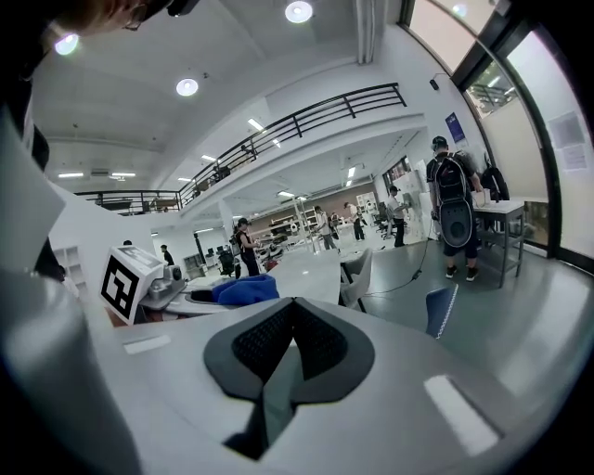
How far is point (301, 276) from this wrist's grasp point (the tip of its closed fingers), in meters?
0.92

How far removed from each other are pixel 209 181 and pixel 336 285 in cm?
499.0

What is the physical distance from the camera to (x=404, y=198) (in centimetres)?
315.8

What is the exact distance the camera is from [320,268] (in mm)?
1032

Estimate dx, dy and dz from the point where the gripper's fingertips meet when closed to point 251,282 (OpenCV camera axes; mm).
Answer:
(-45, 5, 50)

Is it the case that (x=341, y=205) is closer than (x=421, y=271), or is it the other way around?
(x=421, y=271)

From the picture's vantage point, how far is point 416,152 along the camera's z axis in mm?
2640

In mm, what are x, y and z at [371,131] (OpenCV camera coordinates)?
(1545, -2082, 2296)

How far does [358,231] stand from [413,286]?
3.60 m

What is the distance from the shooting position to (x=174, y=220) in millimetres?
3949

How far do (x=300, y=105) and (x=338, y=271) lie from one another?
147.32 inches

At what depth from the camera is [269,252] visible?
366.9cm

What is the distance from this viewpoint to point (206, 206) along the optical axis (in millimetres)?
3711

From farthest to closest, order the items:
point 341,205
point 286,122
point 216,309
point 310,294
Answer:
point 341,205
point 286,122
point 310,294
point 216,309

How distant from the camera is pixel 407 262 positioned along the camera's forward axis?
1999 millimetres

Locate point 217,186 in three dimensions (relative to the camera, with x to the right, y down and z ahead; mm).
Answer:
(-2082, -1254, 3360)

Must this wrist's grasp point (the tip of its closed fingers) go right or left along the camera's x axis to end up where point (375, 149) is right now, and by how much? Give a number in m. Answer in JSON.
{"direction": "right", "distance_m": 2.439}

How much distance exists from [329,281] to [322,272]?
0.17 meters

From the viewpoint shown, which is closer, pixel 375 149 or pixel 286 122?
pixel 286 122

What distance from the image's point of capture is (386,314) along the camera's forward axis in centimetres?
118.0

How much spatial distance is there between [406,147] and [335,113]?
2300mm

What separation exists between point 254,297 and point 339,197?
5.65 m

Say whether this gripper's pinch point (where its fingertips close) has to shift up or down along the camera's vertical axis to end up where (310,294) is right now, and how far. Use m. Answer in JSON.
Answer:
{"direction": "down", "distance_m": 0.269}

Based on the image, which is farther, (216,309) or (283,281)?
(283,281)

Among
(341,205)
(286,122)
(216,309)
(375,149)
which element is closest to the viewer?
(216,309)

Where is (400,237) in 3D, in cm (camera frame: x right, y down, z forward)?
(268.5, 10.2, 313.3)

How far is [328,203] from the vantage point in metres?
5.42
